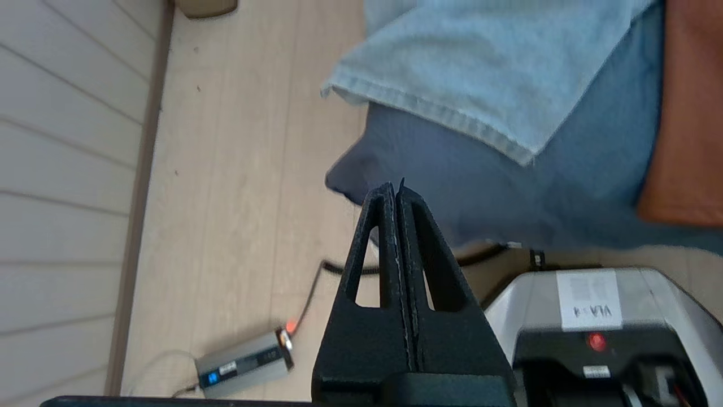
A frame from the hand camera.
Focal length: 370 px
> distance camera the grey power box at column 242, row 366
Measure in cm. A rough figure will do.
94
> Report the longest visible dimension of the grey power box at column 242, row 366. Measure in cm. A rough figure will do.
25
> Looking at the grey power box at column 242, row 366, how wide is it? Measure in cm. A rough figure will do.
11
